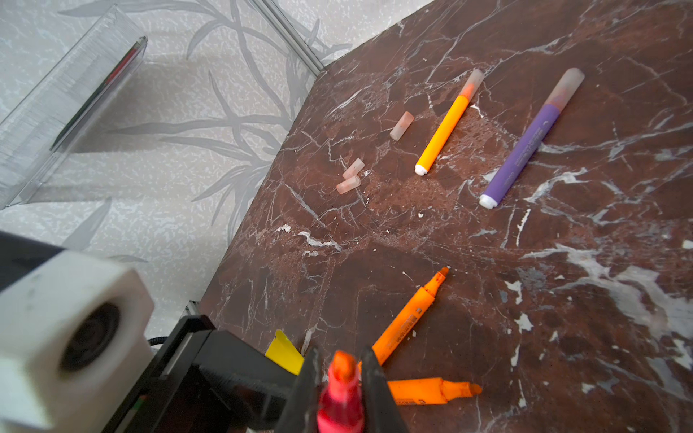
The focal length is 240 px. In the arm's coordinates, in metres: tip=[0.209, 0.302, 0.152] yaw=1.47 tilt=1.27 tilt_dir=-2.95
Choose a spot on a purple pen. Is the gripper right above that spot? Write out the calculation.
Purple pen: at (524, 146)
Spot straight below the gripper: (334, 357)
Gap right in the image: about 0.110 m
Gap up in the image: about 0.158 m
Image right, in the arm's axes = (cos(yaw), sin(yaw)) = (cos(1.47), sin(1.47)) = (0.101, 0.995)
Image up, in the arm's axes = (-sin(yaw), cos(yaw)) = (-0.995, 0.101)
Move = gap right * image right + gap up * image up = 0.110 * (0.101, 0.995) + 0.158 * (-0.995, 0.101) = (-0.146, 0.125) m
New position = tip + move = (0.209, 0.302) + (-0.146, 0.125) = (0.063, 0.427) m
Length of the move = sqrt((-0.146)^2 + 0.125^2) = 0.192 m
Lined up (within 0.02 m)? 0.192 >= 0.02, so no
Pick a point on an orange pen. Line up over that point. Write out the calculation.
Orange pen: at (444, 125)
Spot straight below the gripper: (334, 357)
Gap right in the image: about 0.062 m
Gap up in the image: about 0.238 m
Image right, in the arm's axes = (cos(yaw), sin(yaw)) = (cos(1.47), sin(1.47)) = (0.101, 0.995)
Image up, in the arm's axes = (-sin(yaw), cos(yaw)) = (-0.995, 0.101)
Move = gap right * image right + gap up * image up = 0.062 * (0.101, 0.995) + 0.238 * (-0.995, 0.101) = (-0.231, 0.086) m
New position = tip + move = (0.209, 0.302) + (-0.231, 0.086) = (-0.022, 0.388) m
Length of the move = sqrt((-0.231)^2 + 0.086^2) = 0.246 m
Lined up already (within 0.02 m)? 0.246 >= 0.02, so no
